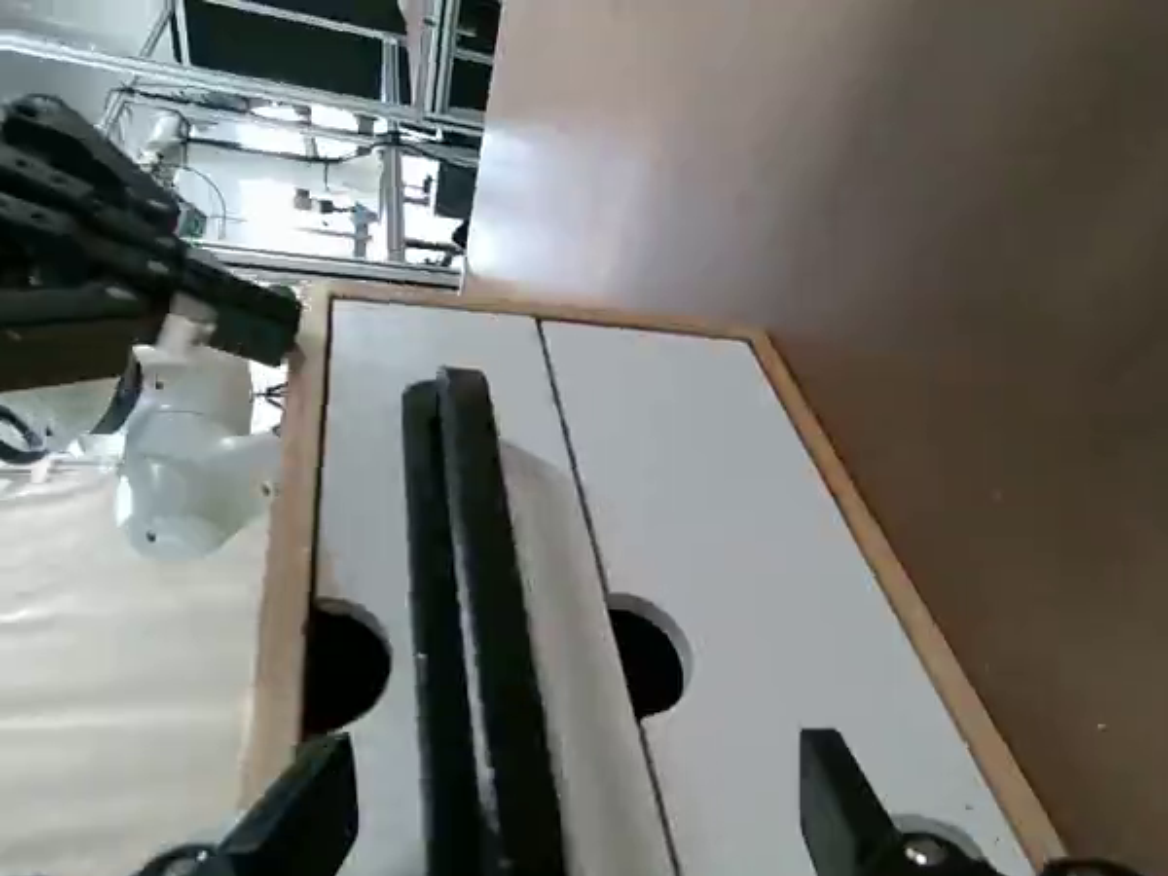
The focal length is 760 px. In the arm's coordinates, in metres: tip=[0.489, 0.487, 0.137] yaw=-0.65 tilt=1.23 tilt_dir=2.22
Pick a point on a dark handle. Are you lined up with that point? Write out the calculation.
Dark handle: at (474, 643)
Spot straight below the gripper: (584, 734)
Gap right in the picture ≈ -0.015 m
Gap up in the picture ≈ 0.018 m
Picture right, in the arm's axes = (cos(yaw), sin(yaw)) = (cos(-0.65), sin(-0.65)) = (0.796, -0.605)
Picture up, in the arm's axes = (-sin(yaw), cos(yaw)) = (0.605, 0.796)
Move = gap right * picture right + gap up * picture up = -0.015 * (0.796, -0.605) + 0.018 * (0.605, 0.796) = (-0.001, 0.023) m
New position = tip + move = (0.489, 0.487) + (-0.001, 0.023) = (0.488, 0.510) m
Distance to move = sqrt((-0.001)^2 + 0.023^2) = 0.023 m
Lined up (within 0.02 m)? 0.023 >= 0.02, so no
